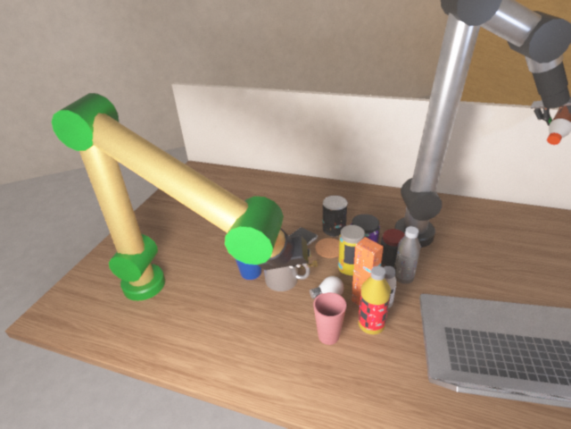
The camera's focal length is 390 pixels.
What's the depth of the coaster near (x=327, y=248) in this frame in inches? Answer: About 46.3 inches.
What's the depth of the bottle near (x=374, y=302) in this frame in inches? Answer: About 33.9 inches.
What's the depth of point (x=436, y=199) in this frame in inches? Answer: About 42.0 inches.
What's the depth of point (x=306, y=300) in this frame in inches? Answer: About 40.1 inches.
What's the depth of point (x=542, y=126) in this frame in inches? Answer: About 46.1 inches.
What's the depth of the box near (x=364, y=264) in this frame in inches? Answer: About 35.8 inches.
